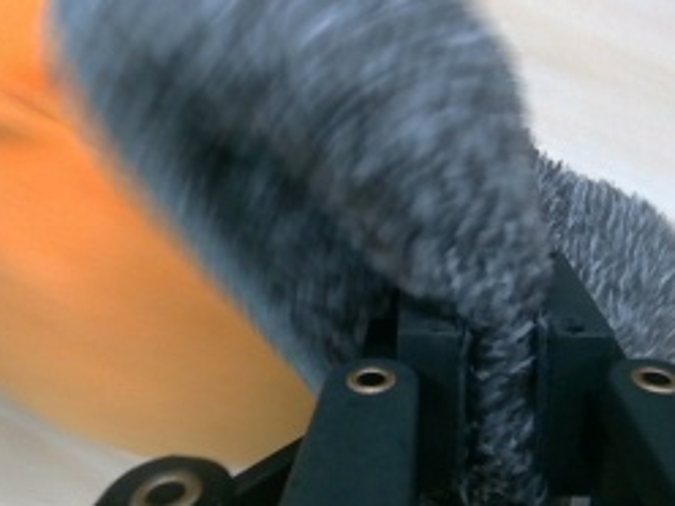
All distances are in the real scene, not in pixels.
How far is pixel (347, 9) from pixel (540, 140)? Reply in plain English.
About 18.0 cm, straight-line.
How far is pixel (431, 170) from pixel (529, 501)? Reply in plain English.
About 4.9 cm, straight-line.
How far is pixel (415, 72) from pixel (472, 284)? Reply in plain English.
About 2.9 cm, straight-line.
